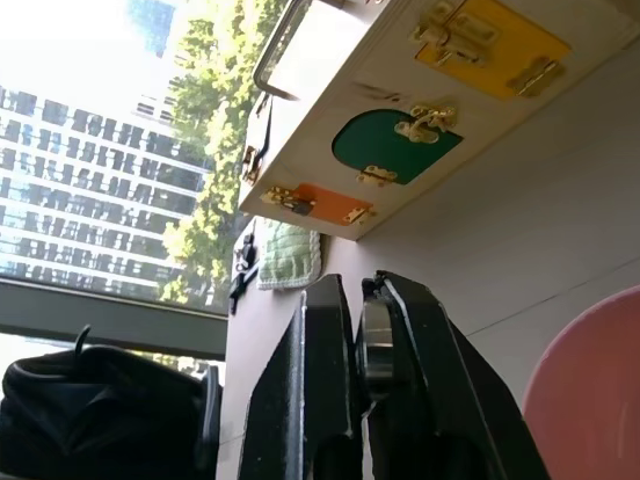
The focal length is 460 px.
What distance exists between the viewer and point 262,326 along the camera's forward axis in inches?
25.23

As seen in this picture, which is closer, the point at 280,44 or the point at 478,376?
the point at 478,376

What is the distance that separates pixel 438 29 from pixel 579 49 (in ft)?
0.240

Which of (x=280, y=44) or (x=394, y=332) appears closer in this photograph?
(x=394, y=332)

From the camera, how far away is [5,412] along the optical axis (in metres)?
0.855

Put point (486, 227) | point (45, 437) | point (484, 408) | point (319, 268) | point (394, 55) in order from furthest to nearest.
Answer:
point (45, 437) > point (319, 268) > point (486, 227) > point (394, 55) > point (484, 408)

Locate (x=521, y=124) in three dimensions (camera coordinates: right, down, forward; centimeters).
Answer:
(12.8, -7.3, 29.8)

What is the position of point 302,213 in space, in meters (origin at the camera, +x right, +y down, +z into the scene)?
(-0.015, -0.022, 0.397)

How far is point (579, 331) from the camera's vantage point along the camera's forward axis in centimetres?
17.6

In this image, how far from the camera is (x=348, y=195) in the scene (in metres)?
0.365

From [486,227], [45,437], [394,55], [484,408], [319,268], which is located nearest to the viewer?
[484,408]

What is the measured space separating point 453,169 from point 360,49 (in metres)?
0.126

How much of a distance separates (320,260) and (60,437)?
672 millimetres

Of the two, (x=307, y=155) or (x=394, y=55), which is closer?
(x=394, y=55)

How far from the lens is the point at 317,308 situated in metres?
0.076

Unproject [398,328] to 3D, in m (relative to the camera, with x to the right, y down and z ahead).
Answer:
(0.013, 0.014, 0.074)

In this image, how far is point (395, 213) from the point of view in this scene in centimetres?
40.0

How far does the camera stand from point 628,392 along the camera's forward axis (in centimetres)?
17.4

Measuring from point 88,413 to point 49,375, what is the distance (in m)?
0.116

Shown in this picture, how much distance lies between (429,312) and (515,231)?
23.7cm

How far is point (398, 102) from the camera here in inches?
10.47

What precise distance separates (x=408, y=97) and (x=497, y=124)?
6.0 centimetres

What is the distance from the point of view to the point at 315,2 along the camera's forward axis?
293 millimetres
